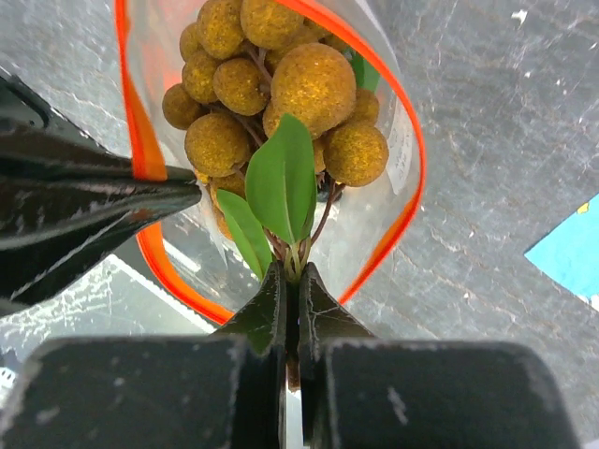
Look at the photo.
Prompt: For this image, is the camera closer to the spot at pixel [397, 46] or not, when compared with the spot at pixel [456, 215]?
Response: yes

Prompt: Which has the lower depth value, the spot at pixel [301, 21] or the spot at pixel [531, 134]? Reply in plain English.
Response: Closer: the spot at pixel [301, 21]

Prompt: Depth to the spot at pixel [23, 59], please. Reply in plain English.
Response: Maybe 36.0cm.

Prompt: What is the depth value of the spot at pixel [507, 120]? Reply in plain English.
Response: About 32.3cm from the camera.

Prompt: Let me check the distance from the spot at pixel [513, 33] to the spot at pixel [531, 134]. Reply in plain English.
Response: They're about 8.8cm apart.

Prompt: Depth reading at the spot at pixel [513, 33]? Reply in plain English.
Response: Close to 29.3cm.

